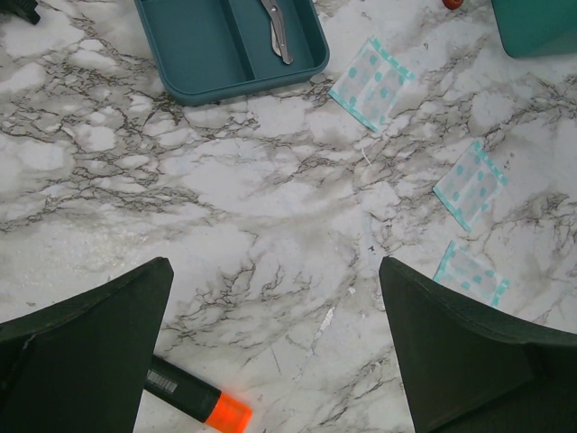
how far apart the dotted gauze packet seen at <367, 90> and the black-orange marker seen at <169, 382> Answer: ~33.3 centimeters
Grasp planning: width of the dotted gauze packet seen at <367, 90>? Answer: I'd say 6.3 centimeters.
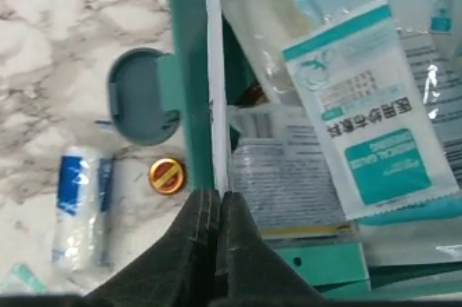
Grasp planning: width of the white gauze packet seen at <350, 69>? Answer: I'd say 5.4 centimeters.
